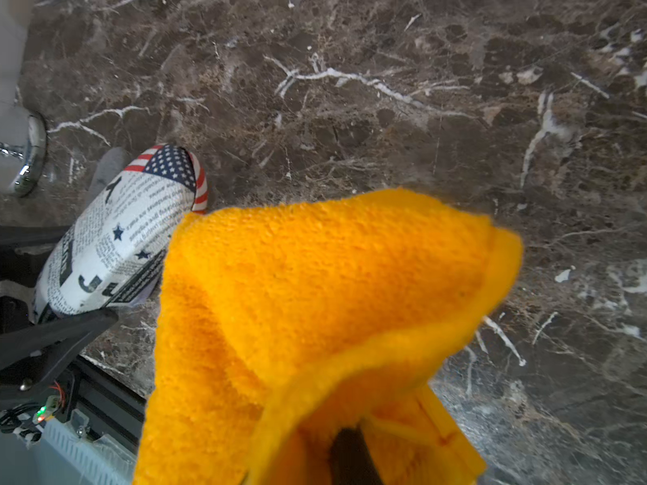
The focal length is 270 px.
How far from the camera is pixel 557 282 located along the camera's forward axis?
8.26 inches

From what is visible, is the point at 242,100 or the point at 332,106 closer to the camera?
the point at 332,106

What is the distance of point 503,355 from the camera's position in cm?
21.8

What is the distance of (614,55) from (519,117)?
6.7 cm

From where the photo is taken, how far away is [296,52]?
0.291m

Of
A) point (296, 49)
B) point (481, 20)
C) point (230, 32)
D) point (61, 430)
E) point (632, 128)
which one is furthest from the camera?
point (61, 430)

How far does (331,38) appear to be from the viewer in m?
0.279

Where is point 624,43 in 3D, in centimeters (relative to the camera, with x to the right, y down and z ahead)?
(21.7, -13.5, 20.6)

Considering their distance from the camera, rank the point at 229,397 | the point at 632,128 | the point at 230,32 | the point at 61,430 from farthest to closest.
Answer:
the point at 61,430 > the point at 230,32 > the point at 632,128 > the point at 229,397

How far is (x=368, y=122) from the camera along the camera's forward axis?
26.2 cm

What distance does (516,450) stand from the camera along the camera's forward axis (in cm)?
21.2

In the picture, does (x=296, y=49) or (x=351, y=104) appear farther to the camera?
(x=296, y=49)

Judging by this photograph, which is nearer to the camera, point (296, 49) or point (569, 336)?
point (569, 336)

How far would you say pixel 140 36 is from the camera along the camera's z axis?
37.5 centimetres

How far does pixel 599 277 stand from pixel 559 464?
0.420 feet

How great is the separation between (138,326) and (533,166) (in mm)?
453

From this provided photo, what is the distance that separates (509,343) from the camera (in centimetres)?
21.7

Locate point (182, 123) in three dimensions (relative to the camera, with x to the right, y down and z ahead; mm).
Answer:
(-182, -142, 339)

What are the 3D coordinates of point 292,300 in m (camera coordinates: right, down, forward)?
(-0.008, 0.013, 0.066)

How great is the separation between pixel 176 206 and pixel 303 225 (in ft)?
0.335

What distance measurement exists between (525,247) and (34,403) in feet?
2.126

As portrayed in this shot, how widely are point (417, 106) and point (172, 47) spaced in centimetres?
33.3

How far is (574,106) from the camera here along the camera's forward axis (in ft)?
0.697
